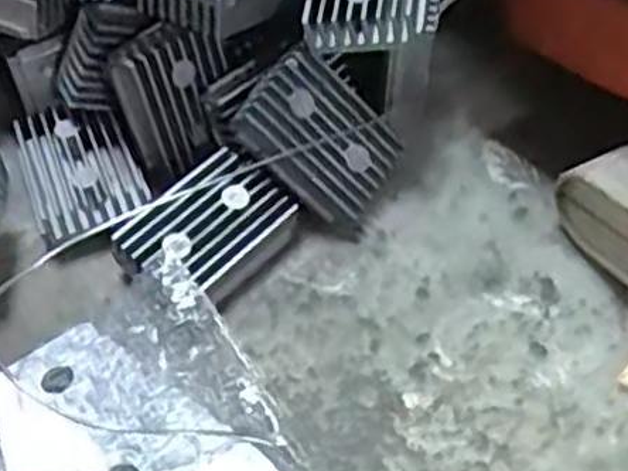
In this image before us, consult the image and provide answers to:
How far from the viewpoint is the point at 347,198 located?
26.1cm

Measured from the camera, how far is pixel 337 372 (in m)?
0.238

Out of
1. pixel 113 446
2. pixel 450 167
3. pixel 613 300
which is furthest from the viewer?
pixel 450 167

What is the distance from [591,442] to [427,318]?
0.053 m

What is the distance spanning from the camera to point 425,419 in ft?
0.750

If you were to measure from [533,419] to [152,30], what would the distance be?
0.149 meters

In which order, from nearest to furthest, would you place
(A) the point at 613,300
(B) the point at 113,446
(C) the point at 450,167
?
(B) the point at 113,446, (A) the point at 613,300, (C) the point at 450,167

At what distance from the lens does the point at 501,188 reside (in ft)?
0.899

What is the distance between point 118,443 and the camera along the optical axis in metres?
0.204

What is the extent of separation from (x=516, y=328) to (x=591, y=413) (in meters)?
0.030

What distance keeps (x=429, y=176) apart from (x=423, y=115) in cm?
3.0

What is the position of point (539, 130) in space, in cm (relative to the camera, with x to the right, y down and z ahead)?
(7.2, -3.3, 28.4)

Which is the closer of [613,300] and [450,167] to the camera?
[613,300]

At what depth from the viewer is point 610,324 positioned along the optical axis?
243mm

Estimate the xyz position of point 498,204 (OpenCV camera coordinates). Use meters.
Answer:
(0.056, -0.009, 0.271)

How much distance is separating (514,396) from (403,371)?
29 mm

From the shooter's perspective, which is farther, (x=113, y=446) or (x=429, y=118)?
(x=429, y=118)

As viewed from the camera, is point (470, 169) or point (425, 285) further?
point (470, 169)

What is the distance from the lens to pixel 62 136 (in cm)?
27.2

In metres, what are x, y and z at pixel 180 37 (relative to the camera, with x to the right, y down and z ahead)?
(-0.038, -0.056, 0.251)

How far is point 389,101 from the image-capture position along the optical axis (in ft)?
0.894

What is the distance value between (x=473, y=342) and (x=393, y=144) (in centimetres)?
6.5

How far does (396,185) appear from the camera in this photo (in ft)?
0.902
